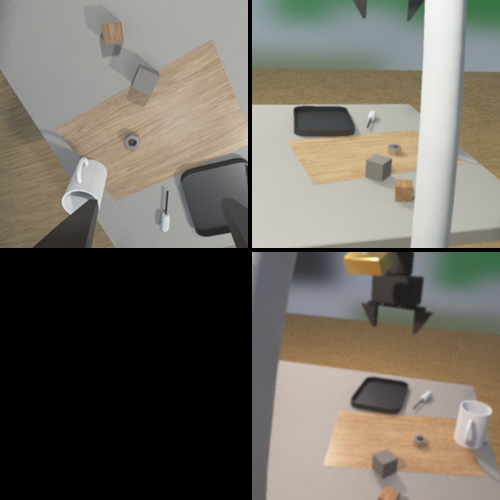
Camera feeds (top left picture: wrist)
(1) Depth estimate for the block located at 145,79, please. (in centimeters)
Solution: ~39.8 cm
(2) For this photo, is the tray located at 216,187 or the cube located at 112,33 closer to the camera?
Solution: the cube
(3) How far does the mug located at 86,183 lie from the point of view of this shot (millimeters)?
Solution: ~464 mm
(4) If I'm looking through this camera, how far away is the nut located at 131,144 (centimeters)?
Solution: ~50.1 cm
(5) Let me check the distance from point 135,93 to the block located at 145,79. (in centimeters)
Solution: ~6.1 cm
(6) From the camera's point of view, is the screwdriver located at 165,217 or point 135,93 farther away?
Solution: the screwdriver located at 165,217
